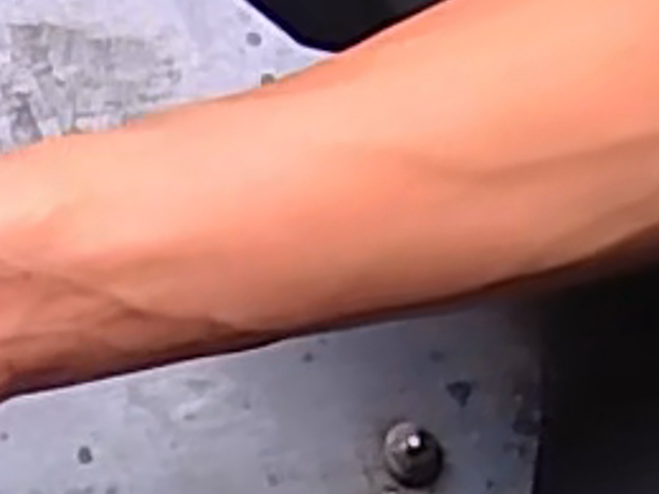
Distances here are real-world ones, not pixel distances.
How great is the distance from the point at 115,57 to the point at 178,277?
1.591ft

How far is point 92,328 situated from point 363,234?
0.066m

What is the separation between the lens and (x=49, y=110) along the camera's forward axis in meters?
0.780

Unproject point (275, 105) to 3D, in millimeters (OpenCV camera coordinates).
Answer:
(-13, -34, 339)

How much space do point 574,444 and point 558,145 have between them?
0.501ft

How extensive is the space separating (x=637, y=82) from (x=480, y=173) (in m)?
0.044

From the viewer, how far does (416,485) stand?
0.726 metres

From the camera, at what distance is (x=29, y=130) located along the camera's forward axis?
2.552 ft

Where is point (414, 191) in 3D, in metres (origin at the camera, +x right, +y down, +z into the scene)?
(0.019, -0.013, 0.335)

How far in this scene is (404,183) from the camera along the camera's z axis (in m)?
0.334

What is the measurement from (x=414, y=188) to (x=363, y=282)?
0.025 m

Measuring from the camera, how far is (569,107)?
1.129 feet

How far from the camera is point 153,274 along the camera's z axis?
321mm

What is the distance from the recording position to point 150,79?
78.5 centimetres

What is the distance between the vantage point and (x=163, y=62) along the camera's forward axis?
787mm

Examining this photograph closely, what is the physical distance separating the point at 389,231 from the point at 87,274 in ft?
0.232

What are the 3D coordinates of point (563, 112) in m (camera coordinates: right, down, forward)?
(0.055, -0.032, 0.344)

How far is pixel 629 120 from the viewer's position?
347mm
